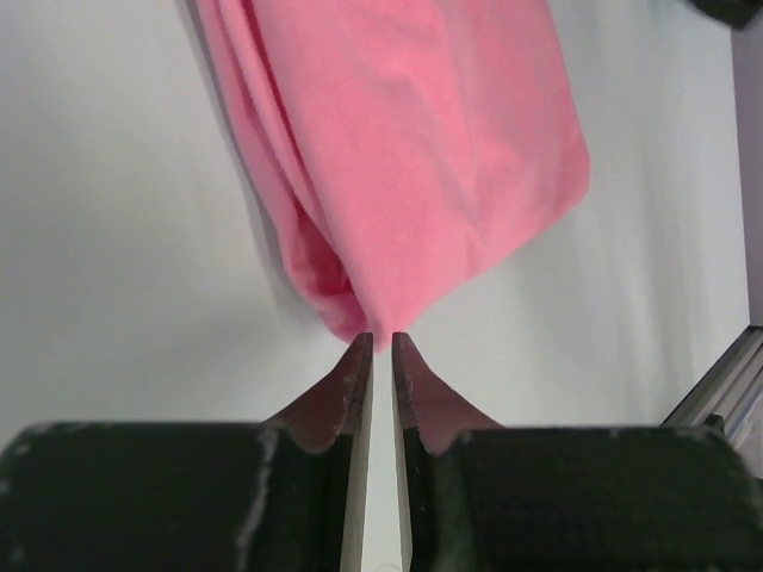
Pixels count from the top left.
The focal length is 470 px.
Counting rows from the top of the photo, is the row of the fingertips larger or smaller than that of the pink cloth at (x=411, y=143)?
larger

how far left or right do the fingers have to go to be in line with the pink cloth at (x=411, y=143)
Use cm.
right: 1.2

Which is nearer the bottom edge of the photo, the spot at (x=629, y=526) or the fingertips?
the spot at (x=629, y=526)

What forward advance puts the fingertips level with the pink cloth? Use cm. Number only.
6.9

